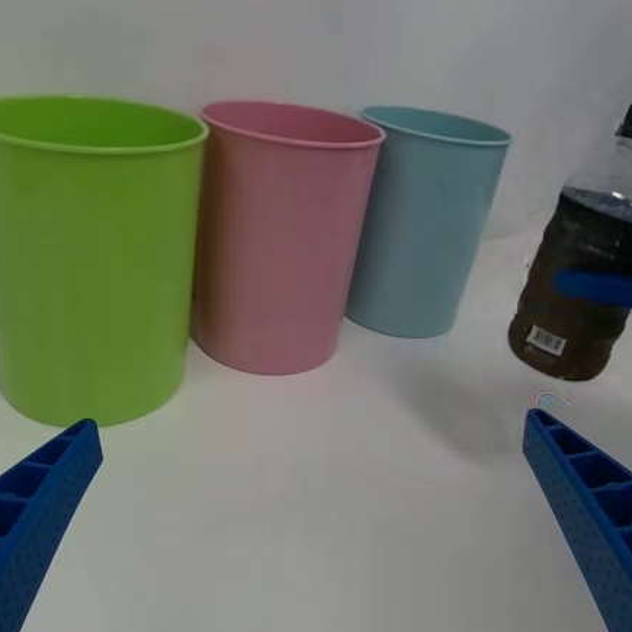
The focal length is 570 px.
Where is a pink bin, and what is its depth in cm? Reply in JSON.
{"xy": [282, 214], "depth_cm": 45.3}
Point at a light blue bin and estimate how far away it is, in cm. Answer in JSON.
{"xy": [432, 195], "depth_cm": 56.0}
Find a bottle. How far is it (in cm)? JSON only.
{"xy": [621, 211], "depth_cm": 32.5}
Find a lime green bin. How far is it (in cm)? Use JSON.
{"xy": [87, 240], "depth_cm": 35.7}
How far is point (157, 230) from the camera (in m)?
0.381
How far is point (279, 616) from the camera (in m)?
0.307
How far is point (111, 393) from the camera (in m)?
0.405
